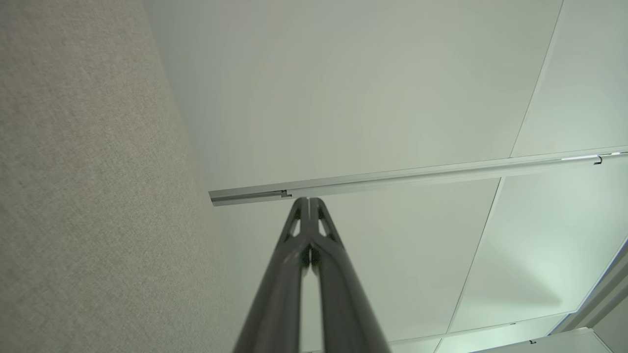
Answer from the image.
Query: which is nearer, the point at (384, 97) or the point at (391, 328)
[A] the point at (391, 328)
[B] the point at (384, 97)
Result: B
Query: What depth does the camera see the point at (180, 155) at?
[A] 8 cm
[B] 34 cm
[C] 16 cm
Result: B
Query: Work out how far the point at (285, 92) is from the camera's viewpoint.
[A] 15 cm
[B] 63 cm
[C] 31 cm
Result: B
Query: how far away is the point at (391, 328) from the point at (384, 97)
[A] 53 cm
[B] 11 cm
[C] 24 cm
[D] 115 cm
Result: D
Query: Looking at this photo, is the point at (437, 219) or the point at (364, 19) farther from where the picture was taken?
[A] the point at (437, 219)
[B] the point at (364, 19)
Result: A
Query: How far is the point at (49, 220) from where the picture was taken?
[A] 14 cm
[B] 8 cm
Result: A
